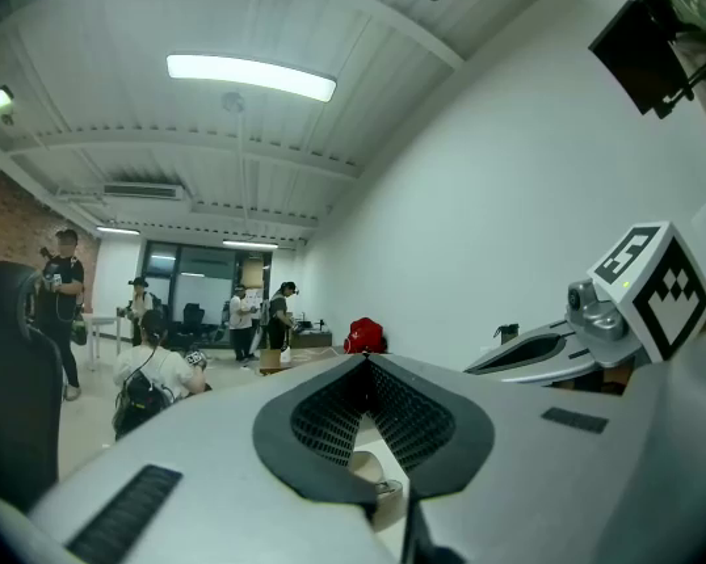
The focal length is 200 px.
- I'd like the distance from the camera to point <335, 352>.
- Roughly 1.71 m.
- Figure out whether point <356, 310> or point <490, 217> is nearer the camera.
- Point <490, 217>.
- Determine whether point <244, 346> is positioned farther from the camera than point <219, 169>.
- Yes.
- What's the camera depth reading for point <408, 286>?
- Roughly 1.54 m.
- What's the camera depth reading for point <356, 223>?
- Roughly 2.44 m.
